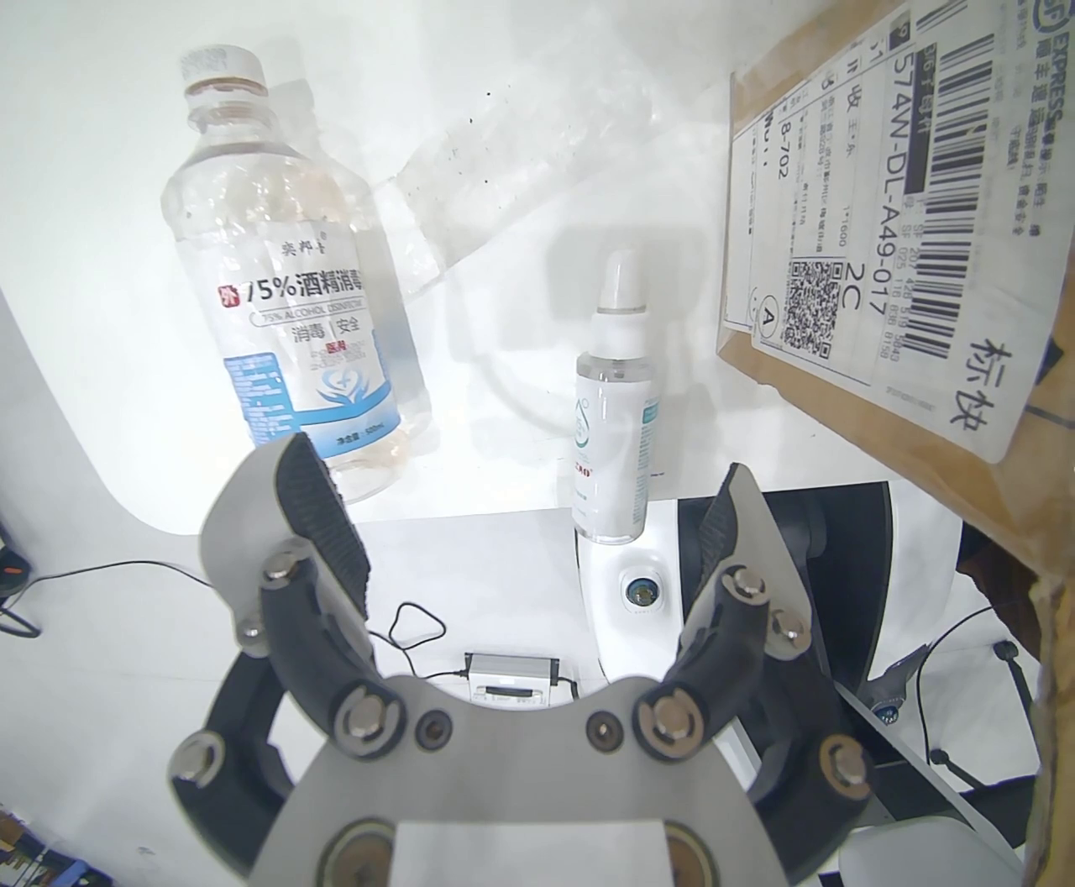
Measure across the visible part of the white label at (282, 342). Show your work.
True size: about 5.8 cm
Endpoints: (224, 357), (370, 320)
Size in pixels = sqrt((370 - 224)^2 + (357 - 320)^2) = 151 px
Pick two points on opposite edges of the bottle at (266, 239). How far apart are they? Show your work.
True size: about 18.0 cm
Endpoints: (192, 51), (368, 496)
Size in pixels = sqrt((368 - 192)^2 + (496 - 51)^2) = 479 px
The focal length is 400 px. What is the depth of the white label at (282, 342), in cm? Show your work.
Distance from the camera = focal length * true size / size in pixels = 400 * 5.8 / 151 = 15.4 cm
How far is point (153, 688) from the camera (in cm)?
139.3
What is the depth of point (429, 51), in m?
0.153
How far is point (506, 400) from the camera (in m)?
0.219
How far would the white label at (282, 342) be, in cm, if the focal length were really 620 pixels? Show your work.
Distance from the camera = focal length * true size / size in pixels = 620 * 5.8 / 151 = 23.8 cm
